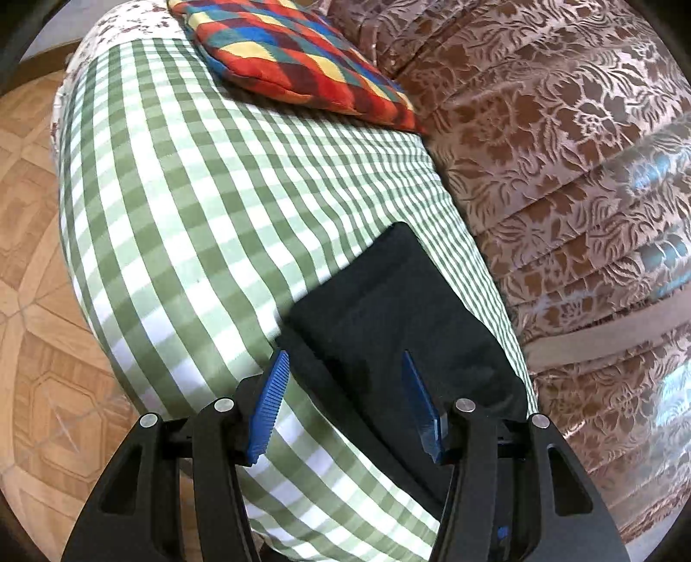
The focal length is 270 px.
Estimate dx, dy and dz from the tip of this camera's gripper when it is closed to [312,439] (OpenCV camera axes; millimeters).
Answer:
(-19, 50, 2)

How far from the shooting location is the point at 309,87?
0.21 meters

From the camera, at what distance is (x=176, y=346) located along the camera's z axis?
10.6 centimetres

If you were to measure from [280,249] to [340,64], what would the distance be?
0.30 metres

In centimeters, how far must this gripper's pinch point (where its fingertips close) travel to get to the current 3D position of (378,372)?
5.5

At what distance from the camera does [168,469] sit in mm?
53

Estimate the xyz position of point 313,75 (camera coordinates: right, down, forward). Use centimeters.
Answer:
(-3.4, -22.2, 21.2)

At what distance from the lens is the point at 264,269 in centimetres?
15.0

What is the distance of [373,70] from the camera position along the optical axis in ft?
1.17

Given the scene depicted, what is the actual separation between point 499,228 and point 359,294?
0.45m

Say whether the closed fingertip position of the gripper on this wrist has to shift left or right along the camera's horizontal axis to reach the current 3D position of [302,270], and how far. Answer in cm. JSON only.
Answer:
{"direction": "left", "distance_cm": 2.8}

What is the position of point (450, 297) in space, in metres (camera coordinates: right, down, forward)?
(0.112, 0.009, 0.272)

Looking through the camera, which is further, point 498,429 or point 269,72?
point 269,72

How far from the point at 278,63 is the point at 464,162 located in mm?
414

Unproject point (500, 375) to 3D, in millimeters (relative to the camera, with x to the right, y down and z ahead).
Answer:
(192, 107, 278)

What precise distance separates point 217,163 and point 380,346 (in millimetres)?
169

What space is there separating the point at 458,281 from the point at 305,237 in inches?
10.68

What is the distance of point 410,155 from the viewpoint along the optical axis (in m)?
0.42

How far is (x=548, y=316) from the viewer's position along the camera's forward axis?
479 millimetres

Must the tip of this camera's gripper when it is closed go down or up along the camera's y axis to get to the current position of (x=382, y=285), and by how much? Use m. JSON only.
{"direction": "up", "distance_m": 0.037}

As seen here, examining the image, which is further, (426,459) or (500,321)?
(500,321)

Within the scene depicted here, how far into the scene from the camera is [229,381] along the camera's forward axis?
0.12 meters

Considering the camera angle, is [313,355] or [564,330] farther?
[564,330]

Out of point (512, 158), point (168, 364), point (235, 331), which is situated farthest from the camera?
point (512, 158)

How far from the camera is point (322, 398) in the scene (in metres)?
0.15

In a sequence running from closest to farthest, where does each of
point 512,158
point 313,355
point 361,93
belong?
point 313,355
point 361,93
point 512,158

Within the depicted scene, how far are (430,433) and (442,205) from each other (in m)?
0.46
